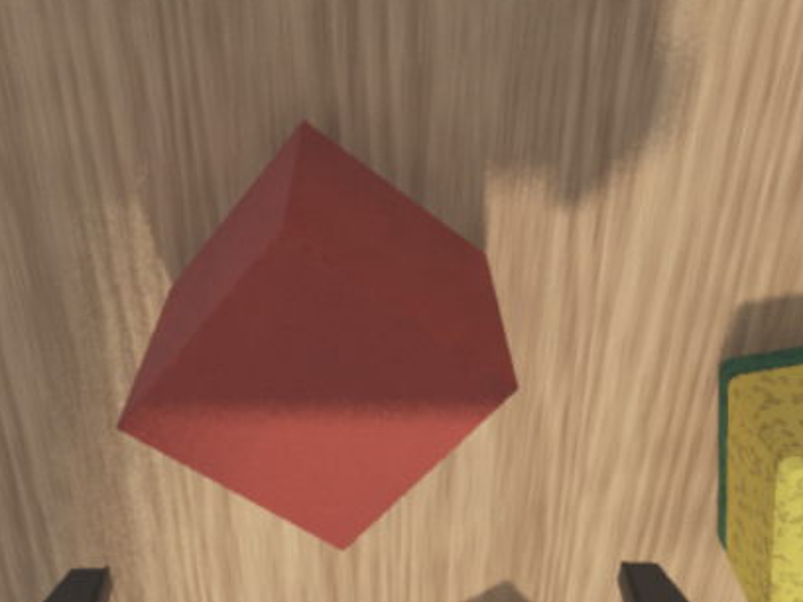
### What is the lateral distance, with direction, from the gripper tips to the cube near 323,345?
Close to 7 mm to the left.

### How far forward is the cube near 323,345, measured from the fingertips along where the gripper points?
The cube near 323,345: 25 mm.

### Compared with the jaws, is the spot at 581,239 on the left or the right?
For the spot at 581,239, it's right.

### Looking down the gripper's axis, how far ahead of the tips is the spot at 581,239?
77 mm along the approach axis.

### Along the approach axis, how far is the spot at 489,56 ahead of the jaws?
The spot at 489,56 is 79 mm ahead.

